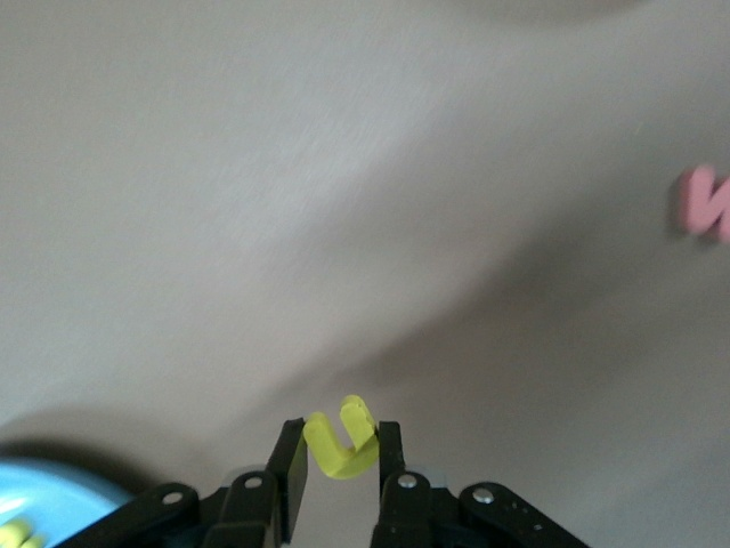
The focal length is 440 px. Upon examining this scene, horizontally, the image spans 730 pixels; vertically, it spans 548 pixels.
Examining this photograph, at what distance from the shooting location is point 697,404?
208 millimetres

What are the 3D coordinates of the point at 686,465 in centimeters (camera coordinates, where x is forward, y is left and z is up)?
(21.5, -15.6, -9.1)

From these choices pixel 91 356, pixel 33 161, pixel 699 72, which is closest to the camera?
pixel 699 72

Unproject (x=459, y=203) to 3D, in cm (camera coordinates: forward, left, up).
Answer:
(19.7, -4.0, 3.3)

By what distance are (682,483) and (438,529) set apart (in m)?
0.184

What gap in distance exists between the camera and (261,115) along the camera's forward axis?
0.195 m

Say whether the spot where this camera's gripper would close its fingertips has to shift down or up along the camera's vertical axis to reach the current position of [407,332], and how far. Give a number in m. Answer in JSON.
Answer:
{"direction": "up", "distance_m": 0.037}

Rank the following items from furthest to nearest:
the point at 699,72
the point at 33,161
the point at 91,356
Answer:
1. the point at 91,356
2. the point at 33,161
3. the point at 699,72

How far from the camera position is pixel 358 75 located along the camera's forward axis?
18.8 cm

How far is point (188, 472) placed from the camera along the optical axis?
9.37 inches

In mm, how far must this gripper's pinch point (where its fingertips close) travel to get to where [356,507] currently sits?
93

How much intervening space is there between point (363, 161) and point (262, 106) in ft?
0.165

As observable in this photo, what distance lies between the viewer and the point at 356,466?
15.2 centimetres

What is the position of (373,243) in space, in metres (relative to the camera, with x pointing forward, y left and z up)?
(0.204, -0.002, 0.016)

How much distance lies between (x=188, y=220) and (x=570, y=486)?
0.230 meters

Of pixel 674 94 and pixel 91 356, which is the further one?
pixel 91 356

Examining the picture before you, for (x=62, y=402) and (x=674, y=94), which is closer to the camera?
(x=674, y=94)

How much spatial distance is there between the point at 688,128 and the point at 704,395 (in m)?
0.123

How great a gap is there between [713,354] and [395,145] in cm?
17.5

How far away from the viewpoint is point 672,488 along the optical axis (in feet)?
0.717

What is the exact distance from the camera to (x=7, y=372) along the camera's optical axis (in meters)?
0.233

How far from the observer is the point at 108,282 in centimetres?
21.8

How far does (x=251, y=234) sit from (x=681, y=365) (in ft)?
0.690

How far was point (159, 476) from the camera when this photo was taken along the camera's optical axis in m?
0.240

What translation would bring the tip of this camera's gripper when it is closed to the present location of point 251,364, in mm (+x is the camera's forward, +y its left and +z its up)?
(57, 48, 19)

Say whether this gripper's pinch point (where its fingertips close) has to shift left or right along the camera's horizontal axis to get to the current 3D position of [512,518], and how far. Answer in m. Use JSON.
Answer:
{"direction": "right", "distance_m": 0.043}

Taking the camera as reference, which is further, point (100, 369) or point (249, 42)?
point (100, 369)
